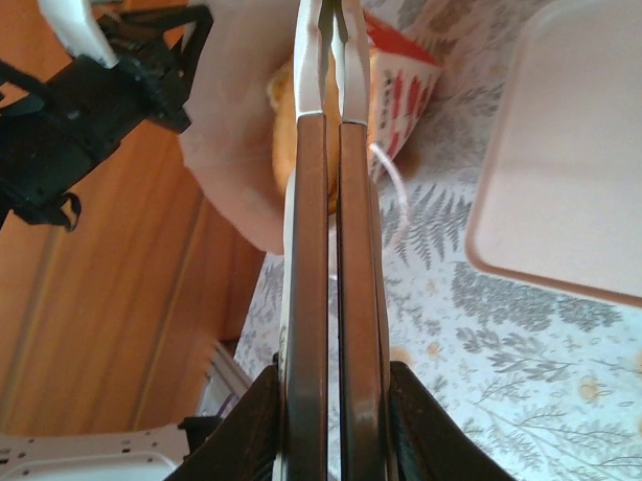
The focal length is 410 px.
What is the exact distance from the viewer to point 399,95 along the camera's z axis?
1.210ft

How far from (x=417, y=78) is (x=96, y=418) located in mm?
770

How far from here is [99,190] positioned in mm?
656

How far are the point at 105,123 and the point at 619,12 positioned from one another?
42.0cm

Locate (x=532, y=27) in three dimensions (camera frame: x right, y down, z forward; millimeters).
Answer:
(211, -212, 403)

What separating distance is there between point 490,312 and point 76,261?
0.623 m

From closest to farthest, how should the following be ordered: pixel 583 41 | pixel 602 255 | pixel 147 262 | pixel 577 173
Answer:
1. pixel 602 255
2. pixel 577 173
3. pixel 583 41
4. pixel 147 262

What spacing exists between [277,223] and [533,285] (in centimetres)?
24.0

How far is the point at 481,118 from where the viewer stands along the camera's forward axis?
0.434 metres

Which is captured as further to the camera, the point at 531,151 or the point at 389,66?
the point at 531,151

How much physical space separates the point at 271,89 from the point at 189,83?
0.367 feet

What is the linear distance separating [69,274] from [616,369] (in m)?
0.721

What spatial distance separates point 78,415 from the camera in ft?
2.333

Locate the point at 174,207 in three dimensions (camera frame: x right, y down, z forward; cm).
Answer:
(-26.0, -5.8, 72.3)

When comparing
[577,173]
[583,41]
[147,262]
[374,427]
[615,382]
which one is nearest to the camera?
[374,427]

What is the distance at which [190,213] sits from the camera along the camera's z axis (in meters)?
0.741

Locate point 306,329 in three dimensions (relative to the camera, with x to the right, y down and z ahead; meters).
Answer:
(-0.003, 0.018, 0.083)

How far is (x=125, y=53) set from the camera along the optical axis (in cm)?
26.8

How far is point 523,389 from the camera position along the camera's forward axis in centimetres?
33.0

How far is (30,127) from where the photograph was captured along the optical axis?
0.259m

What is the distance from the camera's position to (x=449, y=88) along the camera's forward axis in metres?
0.482

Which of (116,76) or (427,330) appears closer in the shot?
(116,76)
